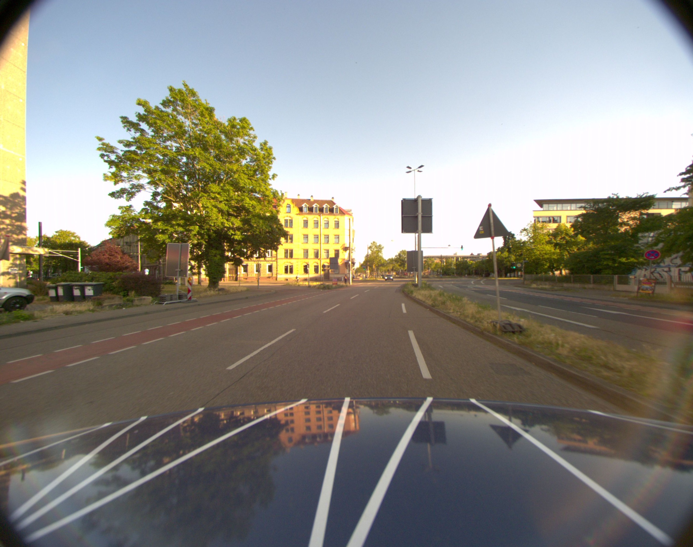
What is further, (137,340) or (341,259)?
(341,259)

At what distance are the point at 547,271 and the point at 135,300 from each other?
147ft

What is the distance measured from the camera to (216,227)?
19.2m

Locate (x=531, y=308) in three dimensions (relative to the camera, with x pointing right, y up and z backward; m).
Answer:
(8.24, -1.47, -10.94)

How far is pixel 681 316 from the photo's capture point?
9.34m

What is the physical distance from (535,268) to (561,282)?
9.12 metres

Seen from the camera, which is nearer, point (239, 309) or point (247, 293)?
point (239, 309)

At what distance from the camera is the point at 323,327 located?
7.70 m

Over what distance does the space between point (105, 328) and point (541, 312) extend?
16.7 m

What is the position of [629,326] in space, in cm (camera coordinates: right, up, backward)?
(862, -154, -746)

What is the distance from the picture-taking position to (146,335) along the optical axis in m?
7.31

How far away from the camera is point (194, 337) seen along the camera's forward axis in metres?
6.91

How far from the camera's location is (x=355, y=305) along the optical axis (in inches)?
530

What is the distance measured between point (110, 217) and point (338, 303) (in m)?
19.3

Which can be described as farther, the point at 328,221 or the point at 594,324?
the point at 328,221

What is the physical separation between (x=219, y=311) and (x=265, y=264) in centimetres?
4369

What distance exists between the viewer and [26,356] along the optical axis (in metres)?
5.66

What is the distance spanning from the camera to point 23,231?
2324 centimetres

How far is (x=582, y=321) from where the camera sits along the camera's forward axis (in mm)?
8188

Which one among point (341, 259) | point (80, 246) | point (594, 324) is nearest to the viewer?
point (594, 324)

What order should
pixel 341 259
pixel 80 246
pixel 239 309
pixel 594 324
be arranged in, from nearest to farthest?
1. pixel 594 324
2. pixel 239 309
3. pixel 341 259
4. pixel 80 246

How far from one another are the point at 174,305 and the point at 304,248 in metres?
42.1

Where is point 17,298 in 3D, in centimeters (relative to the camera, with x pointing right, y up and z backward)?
(-1316, -88, -968)
